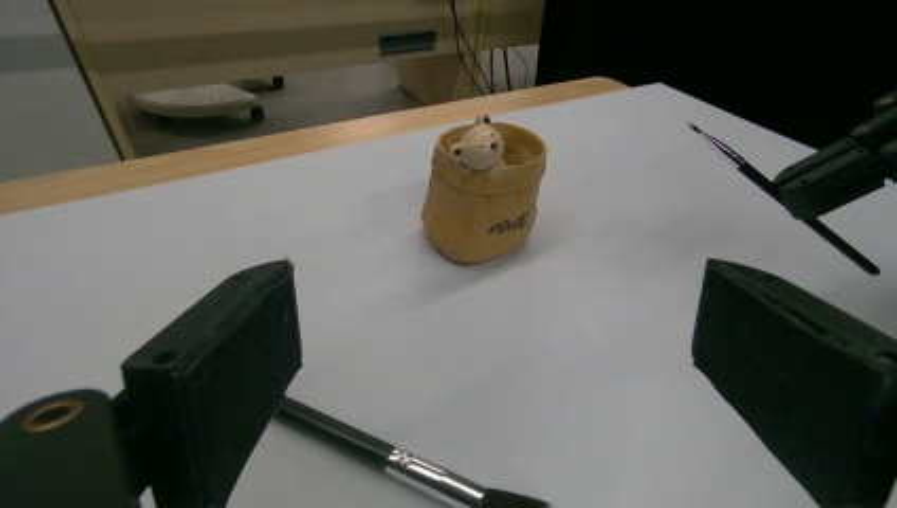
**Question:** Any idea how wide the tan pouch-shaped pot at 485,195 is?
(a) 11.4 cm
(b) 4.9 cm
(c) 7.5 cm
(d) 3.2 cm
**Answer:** (c) 7.5 cm

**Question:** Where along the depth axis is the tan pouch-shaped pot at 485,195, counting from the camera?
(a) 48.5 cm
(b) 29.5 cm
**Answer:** (b) 29.5 cm

